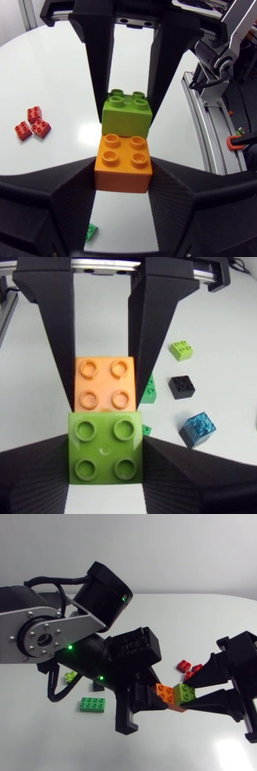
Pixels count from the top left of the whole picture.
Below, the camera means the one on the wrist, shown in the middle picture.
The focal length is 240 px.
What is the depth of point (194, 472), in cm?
4.9
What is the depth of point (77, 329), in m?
0.460
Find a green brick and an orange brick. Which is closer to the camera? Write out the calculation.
Green brick: pixel (107, 447), depth ≈ 9.4 cm
Orange brick: pixel (106, 384), depth ≈ 12.1 cm
Depths: 9.4 < 12.1
Answer: green brick
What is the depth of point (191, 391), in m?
0.359
